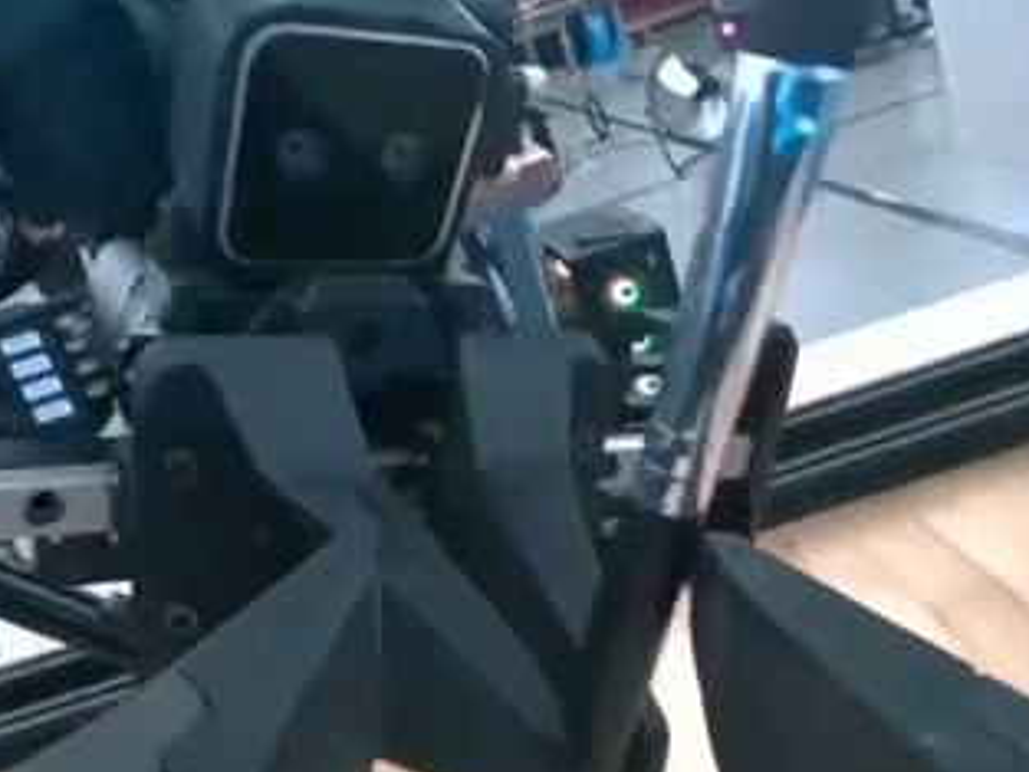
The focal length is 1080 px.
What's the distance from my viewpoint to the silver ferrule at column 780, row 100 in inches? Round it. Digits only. 3
